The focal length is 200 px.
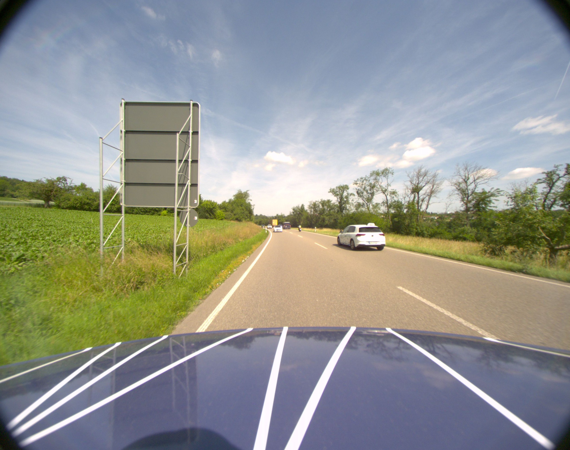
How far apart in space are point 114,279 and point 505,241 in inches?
680

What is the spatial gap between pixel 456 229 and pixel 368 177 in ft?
80.8

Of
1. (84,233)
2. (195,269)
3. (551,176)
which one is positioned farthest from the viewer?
(551,176)

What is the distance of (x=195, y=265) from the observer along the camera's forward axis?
28.1 ft

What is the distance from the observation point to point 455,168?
43.4m

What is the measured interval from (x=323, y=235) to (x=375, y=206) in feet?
147

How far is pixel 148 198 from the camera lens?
627cm

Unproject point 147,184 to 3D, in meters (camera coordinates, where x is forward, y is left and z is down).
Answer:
(6.26, 4.35, -1.35)

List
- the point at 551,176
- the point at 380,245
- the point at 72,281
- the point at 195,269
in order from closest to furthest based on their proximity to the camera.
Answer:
the point at 72,281 → the point at 195,269 → the point at 380,245 → the point at 551,176

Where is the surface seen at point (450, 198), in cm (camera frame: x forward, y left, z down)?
(4119, -3374, -597)

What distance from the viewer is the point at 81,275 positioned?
464cm

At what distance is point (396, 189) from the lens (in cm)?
5466

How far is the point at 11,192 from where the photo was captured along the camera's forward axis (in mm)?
41812

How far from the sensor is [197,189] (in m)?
6.21

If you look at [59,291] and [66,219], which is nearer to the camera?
[59,291]

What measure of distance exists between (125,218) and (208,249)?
32.3m

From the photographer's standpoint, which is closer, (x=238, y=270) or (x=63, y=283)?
(x=63, y=283)

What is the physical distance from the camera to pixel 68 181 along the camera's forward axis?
4852 centimetres

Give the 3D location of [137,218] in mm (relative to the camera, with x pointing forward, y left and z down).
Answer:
(35667, 26515, -1487)

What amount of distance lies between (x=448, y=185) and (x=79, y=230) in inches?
2388

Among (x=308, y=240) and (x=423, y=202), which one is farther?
(x=423, y=202)

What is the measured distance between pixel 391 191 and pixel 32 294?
64.0 m

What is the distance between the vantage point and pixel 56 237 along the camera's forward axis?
11.9m
